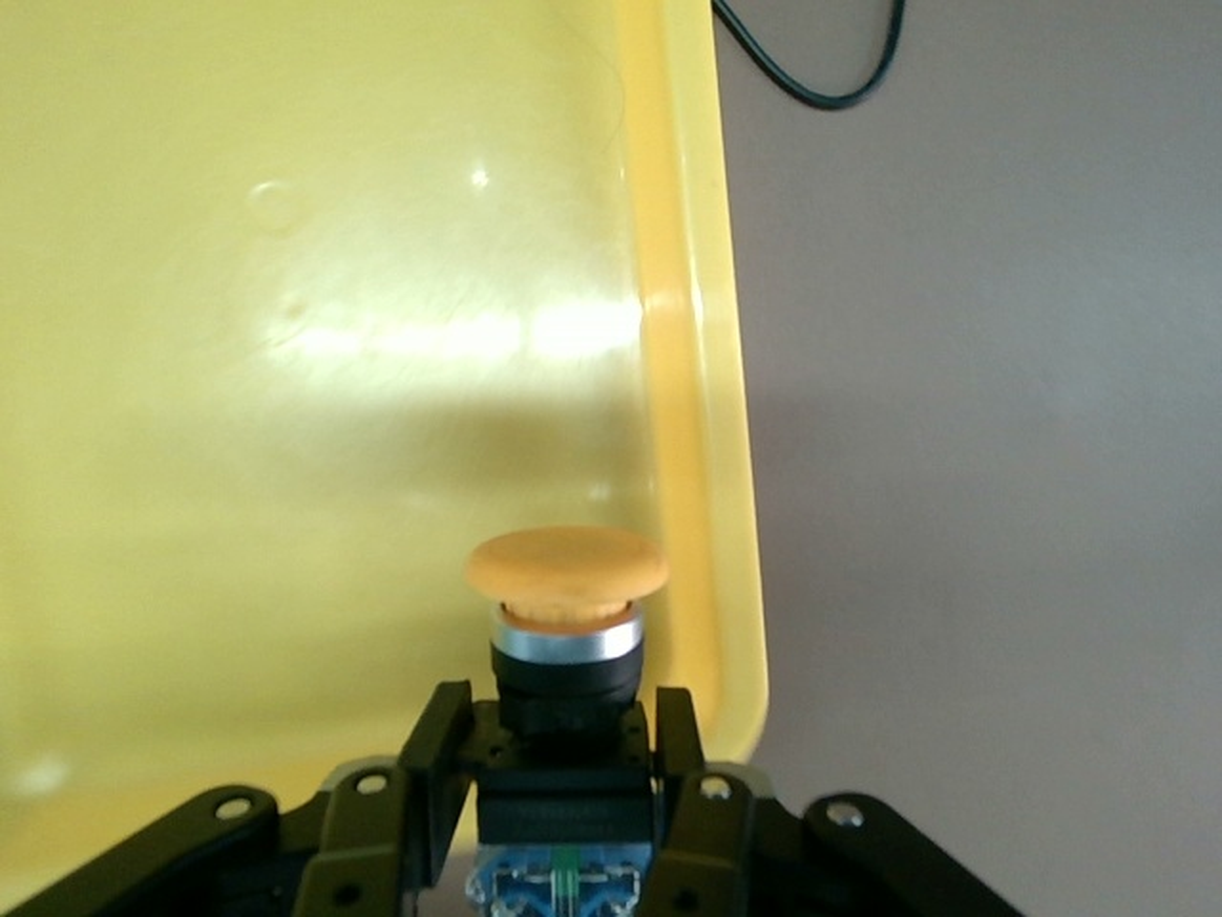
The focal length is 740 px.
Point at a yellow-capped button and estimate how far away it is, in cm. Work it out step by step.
Pixel: (566, 574)
Opposite edges: (466, 576), (667, 576)
Size in pixels = 667 − 466 = 201 px
Actual size ≈ 4.0 cm
Distance from the camera = focal length × actual size / size in pixels = 740 × 4.0 / 201 = 14.7 cm
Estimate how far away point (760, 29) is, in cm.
24.2
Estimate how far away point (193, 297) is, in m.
0.223
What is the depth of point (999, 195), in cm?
25.8
